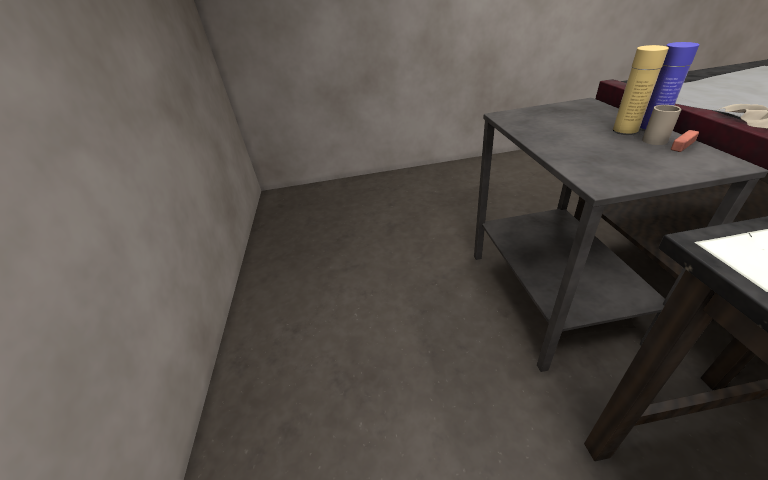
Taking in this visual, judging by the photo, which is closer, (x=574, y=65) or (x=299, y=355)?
(x=299, y=355)

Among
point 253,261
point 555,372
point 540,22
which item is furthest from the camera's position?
point 540,22

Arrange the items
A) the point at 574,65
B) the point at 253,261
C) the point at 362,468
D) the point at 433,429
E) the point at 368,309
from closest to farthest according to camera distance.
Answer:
the point at 362,468
the point at 433,429
the point at 368,309
the point at 253,261
the point at 574,65

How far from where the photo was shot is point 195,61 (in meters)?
1.69

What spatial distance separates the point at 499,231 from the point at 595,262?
14.86 inches

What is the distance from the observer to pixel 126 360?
0.89 meters

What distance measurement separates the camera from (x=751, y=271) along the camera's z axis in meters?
0.49

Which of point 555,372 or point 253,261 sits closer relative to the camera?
point 555,372

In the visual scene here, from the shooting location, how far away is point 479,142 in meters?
2.54

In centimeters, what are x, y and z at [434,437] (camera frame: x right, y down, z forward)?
(15.6, 61.1, 106.6)

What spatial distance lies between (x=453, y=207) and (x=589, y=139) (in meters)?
1.08

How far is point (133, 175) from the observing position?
1.05 meters

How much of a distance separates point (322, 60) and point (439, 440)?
2039mm

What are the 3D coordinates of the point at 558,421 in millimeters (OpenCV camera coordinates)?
(541, 562, 1068)

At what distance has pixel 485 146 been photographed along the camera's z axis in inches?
52.67

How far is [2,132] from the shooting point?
66.9 centimetres

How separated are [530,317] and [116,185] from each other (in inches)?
58.25

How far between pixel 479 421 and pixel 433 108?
1924 millimetres

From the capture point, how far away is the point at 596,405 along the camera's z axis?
1.09 m

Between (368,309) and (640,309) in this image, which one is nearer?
(640,309)

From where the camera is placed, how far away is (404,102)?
228.4 cm

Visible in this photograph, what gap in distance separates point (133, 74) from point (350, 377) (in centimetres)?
127.1

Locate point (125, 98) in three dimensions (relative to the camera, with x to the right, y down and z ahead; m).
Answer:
(-0.808, -0.442, 1.077)
